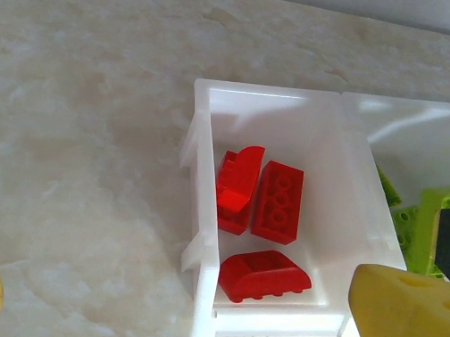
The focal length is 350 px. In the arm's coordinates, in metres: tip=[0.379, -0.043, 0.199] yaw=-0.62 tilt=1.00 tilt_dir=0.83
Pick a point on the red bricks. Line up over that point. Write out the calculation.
Red bricks: at (277, 203)
Where the gripper would land: (126, 329)
Gap right in the picture ≈ 0.116 m
Gap up in the picture ≈ 0.094 m
Picture right, in the arm's axes = (cos(yaw), sin(yaw)) = (cos(-0.62), sin(-0.62)) = (0.814, -0.581)
Picture up, in the arm's axes = (-sin(yaw), cos(yaw)) = (0.581, 0.814)
Move = gap right × picture right + gap up × picture up = 0.116 × (0.814, -0.581) + 0.094 × (0.581, 0.814) = (0.149, 0.009) m
Target = tip + move = (0.379, -0.043) + (0.149, 0.009) = (0.528, -0.034) m
Length of the move = √(0.149² + 0.009²) = 0.149 m
Lined up before the move (within 0.02 m)? 0.149 ≥ 0.02, so no
